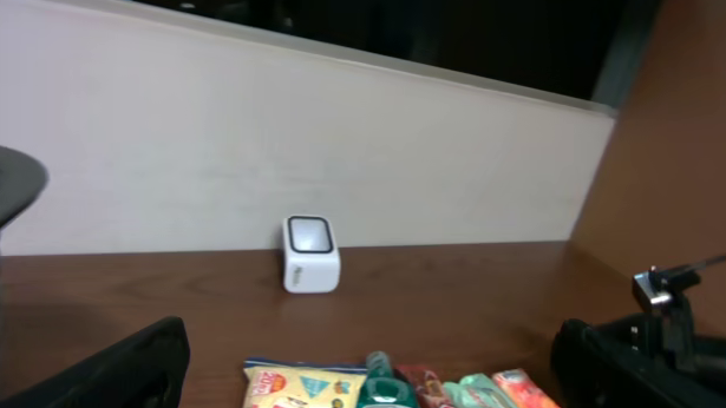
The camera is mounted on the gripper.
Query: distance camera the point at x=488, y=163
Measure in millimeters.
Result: 847 millimeters
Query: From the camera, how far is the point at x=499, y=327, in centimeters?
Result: 64.3 centimeters
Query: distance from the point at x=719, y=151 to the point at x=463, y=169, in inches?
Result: 20.5 inches
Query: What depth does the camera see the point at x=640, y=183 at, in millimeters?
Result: 905 millimeters
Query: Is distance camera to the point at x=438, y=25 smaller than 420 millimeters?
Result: no
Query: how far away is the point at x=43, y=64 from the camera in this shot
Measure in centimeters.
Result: 49.2 centimeters
